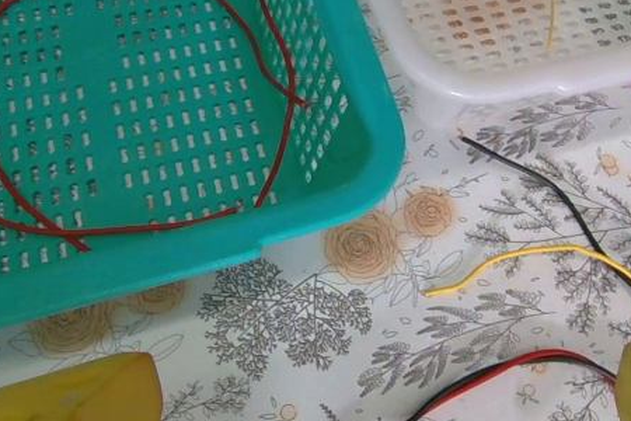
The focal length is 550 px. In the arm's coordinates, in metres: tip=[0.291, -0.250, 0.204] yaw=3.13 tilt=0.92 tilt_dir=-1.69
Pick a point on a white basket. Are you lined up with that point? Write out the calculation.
White basket: at (485, 83)
Going straight down, the gripper lands at: (332, 419)
Gap right in the picture ≈ 0.052 m
Gap up in the picture ≈ 0.120 m
Picture right, in the arm's axes = (cos(yaw), sin(yaw)) = (cos(3.13), sin(3.13)) = (-1.000, 0.012)
Picture up, in the arm's axes = (-sin(yaw), cos(yaw)) = (-0.012, -1.000)
Move = gap right * picture right + gap up * picture up = 0.052 * (-1.000, 0.012) + 0.120 * (-0.012, -1.000) = (-0.053, -0.119) m
Target = tip + move = (0.291, -0.250) + (-0.053, -0.119) = (0.238, -0.369) m
Length of the move = sqrt((-0.053)^2 + (-0.119)^2) = 0.130 m
Lined up (within 0.02 m)? 0.130 >= 0.02, so no
